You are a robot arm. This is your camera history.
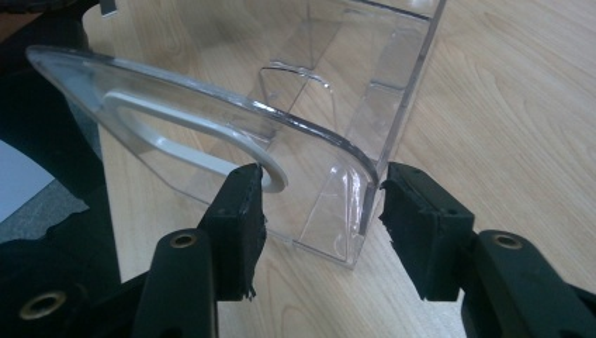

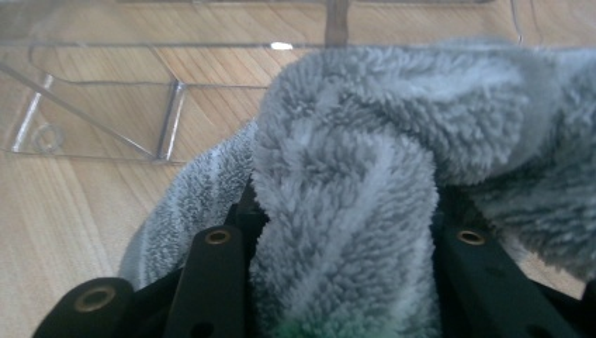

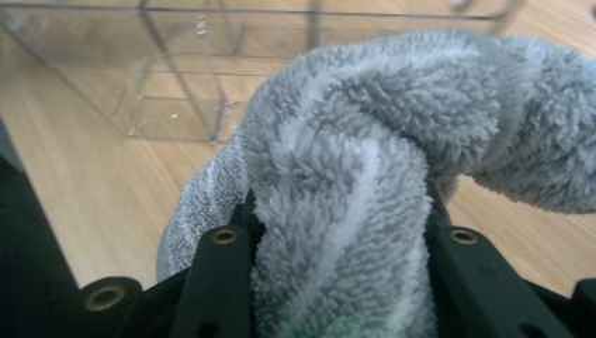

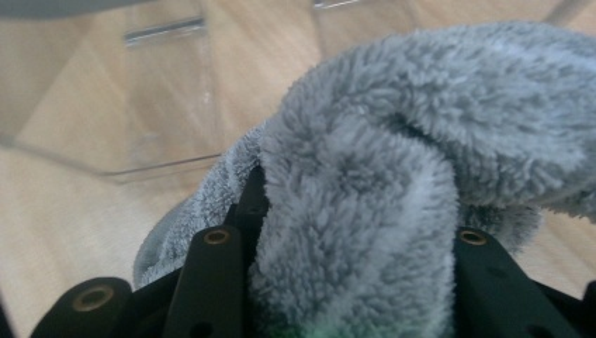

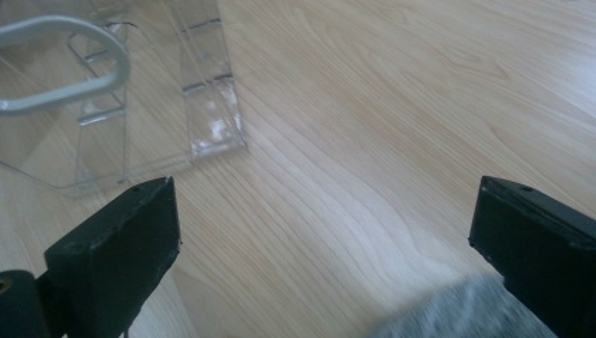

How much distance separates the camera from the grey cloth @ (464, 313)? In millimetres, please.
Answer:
I'd estimate 169 millimetres.
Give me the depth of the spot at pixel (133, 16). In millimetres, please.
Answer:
Somewhere near 335 millimetres.
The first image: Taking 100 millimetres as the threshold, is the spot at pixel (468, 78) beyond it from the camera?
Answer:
yes
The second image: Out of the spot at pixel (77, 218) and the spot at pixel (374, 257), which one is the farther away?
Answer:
Farther: the spot at pixel (77, 218)
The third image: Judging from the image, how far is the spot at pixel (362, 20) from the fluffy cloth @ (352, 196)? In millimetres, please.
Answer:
Somewhere around 296 millimetres.
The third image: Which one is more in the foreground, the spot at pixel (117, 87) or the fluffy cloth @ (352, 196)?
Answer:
That's the fluffy cloth @ (352, 196).
